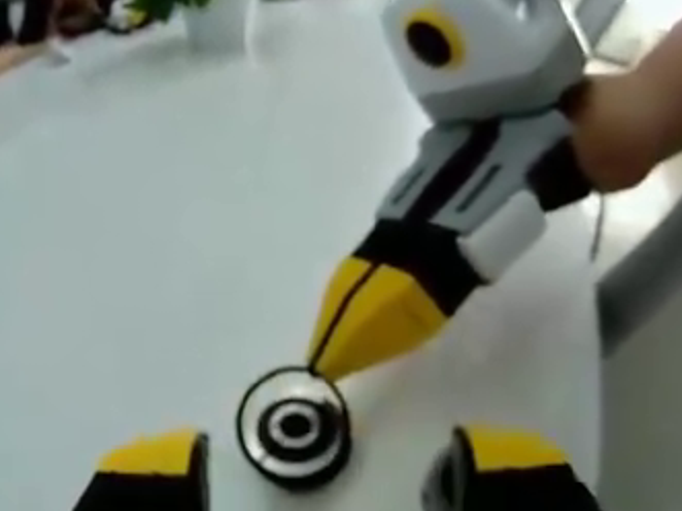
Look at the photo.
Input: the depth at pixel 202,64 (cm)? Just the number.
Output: 63.9
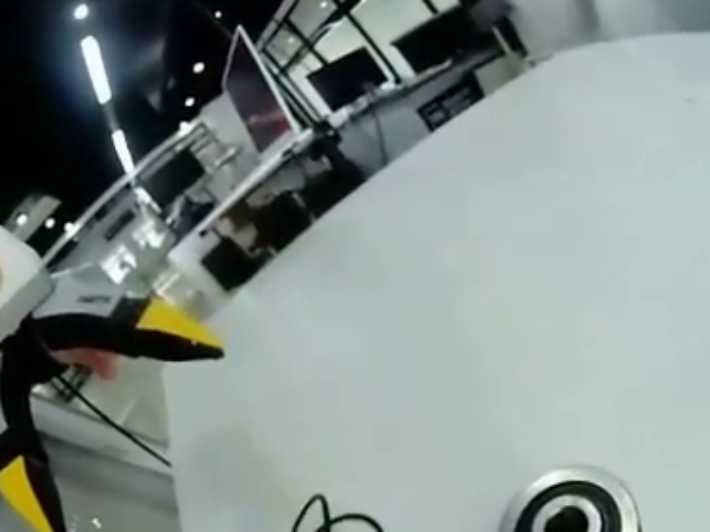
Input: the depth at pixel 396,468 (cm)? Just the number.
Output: 15.3
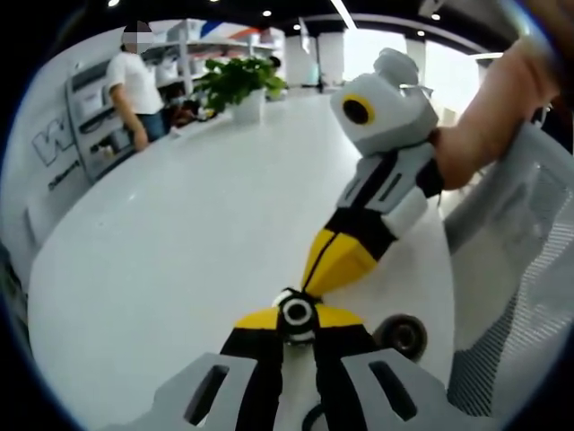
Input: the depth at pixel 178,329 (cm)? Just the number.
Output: 12.6
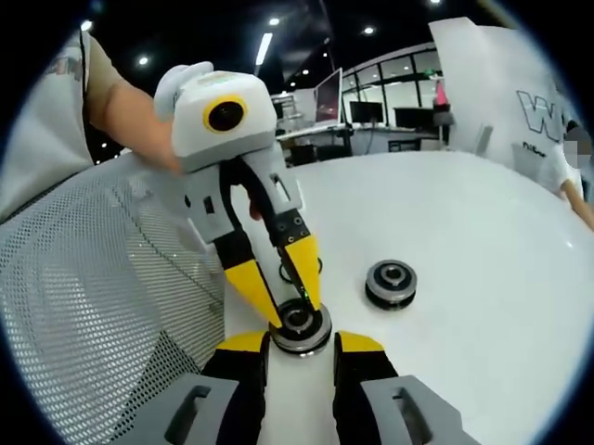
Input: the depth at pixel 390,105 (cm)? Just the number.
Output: 276.7
